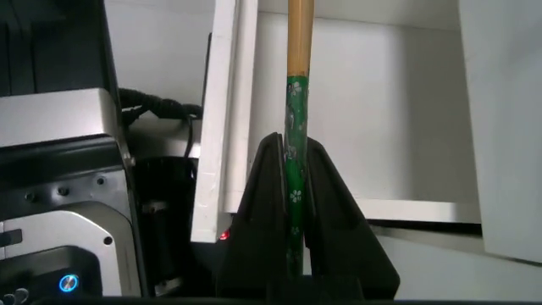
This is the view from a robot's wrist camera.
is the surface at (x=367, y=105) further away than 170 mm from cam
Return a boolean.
true
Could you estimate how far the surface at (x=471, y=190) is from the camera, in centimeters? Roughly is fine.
40
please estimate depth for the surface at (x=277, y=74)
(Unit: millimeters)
421
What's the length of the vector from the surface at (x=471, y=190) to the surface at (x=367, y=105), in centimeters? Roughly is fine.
19
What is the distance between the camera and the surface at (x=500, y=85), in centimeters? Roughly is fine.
19
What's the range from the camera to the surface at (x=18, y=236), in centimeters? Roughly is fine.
26
